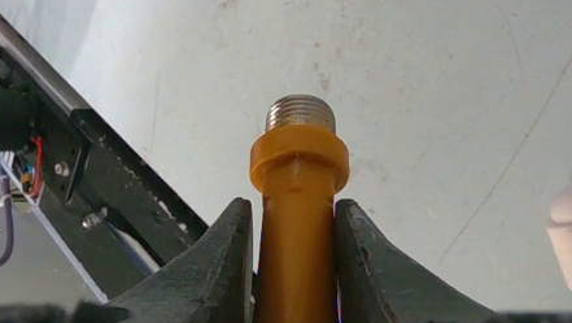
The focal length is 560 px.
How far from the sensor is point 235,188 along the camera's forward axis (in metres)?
0.40

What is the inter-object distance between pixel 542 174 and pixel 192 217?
25.9cm

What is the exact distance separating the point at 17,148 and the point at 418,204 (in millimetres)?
406

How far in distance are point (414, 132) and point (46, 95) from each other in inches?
15.16

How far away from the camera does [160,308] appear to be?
0.08 m

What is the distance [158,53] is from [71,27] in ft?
0.42

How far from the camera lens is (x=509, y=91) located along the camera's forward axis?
0.27m

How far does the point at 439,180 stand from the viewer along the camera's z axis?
0.986 ft

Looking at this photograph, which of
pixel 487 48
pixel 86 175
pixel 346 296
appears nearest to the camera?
pixel 346 296

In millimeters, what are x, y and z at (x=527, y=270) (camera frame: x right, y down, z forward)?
(120, 54, 276)

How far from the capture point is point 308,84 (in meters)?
0.35

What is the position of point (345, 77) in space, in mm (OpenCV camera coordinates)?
(36, -50, 332)

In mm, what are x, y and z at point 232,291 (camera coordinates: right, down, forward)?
(-9, 23, 99)

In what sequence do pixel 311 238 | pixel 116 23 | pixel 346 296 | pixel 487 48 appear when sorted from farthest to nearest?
pixel 116 23 > pixel 487 48 > pixel 311 238 > pixel 346 296

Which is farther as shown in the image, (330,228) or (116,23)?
(116,23)

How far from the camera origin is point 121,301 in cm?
8.4

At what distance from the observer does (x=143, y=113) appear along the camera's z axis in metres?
0.46

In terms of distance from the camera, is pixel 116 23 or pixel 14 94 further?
pixel 14 94

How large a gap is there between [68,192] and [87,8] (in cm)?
16.8

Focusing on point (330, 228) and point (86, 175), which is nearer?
point (330, 228)

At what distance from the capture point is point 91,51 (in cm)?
49.4

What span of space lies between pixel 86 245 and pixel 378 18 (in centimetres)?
34.5

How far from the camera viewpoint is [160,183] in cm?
45.5
